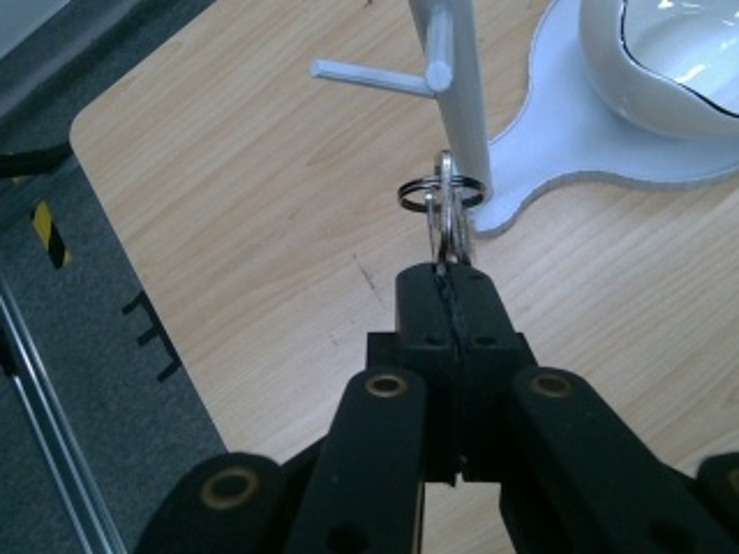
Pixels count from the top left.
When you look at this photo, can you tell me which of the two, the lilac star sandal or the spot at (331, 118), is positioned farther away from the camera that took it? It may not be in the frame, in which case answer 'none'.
none
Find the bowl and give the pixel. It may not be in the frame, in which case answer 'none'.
(710, 56)
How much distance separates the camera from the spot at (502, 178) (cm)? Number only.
32.1
